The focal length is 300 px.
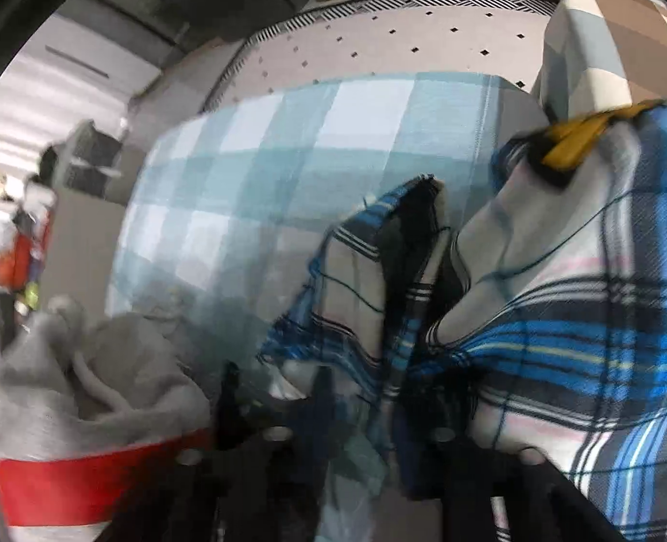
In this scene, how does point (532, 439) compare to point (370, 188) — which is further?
point (370, 188)

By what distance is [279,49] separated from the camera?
866 millimetres

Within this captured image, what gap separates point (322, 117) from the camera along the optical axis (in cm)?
24.1

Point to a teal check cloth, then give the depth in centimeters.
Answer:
[303,157], 24.1 centimeters

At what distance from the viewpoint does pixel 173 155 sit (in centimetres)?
37.2

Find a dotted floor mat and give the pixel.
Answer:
(400,36)

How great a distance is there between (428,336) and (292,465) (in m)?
0.07

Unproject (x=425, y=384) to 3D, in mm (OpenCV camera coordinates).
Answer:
(35, 44, 105)

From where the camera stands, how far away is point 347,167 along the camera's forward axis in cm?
21.7

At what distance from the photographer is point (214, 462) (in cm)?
6.1

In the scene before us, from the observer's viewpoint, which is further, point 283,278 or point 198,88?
point 198,88

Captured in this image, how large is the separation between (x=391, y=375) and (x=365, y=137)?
0.18m

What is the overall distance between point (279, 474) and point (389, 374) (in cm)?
6.1

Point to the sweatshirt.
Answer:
(86, 398)

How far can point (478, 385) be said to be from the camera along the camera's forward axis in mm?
93

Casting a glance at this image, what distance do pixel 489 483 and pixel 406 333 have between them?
0.216 ft

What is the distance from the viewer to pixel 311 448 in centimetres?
7.3

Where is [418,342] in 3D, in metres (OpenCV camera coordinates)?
(0.032, 0.027, 0.108)

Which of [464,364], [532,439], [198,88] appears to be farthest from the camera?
[198,88]

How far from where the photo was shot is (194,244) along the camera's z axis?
293 mm
